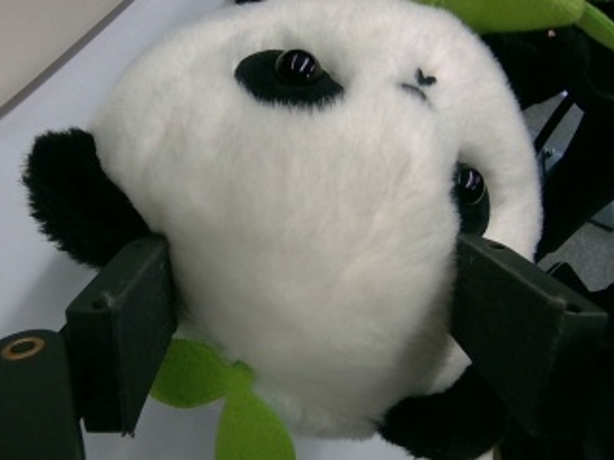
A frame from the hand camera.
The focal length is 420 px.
the point at column 382, row 56 camera depth - 9 cm
range to the point at column 313, row 79 - 8 cm
the point at column 350, row 186 depth from viewpoint - 8 cm
estimated depth of the point at column 325, row 376 - 9 cm
